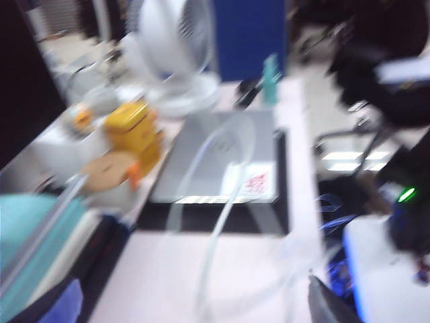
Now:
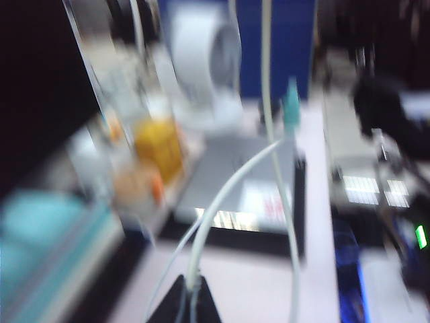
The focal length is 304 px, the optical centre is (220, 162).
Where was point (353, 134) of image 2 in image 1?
[331, 106]
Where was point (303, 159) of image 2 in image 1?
[283, 131]
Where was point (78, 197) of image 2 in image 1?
[51, 192]
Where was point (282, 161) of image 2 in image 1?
[262, 135]
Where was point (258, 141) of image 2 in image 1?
[236, 118]
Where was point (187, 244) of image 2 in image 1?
[171, 229]
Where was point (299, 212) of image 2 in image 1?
[282, 185]
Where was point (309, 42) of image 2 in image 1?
[280, 15]
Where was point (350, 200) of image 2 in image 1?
[332, 171]
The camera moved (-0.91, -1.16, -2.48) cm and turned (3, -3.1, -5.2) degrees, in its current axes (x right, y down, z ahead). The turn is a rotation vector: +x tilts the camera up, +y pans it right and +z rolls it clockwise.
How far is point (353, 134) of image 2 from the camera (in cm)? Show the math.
In image 1: (331, 106)
Lens distortion: small
With the camera's turn undone = (331, 106) rotated by (-3, 3.1, 5.2) degrees = (353, 132)
Parallax in y = 132 - 134 = -2 px, too small to triangulate
Depth ≈ 236.3 cm
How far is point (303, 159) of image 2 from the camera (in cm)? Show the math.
In image 1: (283, 131)
Lens distortion: small
With the camera's turn undone = (283, 131) rotated by (-3, 3.1, 5.2) degrees = (302, 153)
Parallax in y = 153 - 159 = -6 px, too small to triangulate
Depth ≈ 72.7 cm
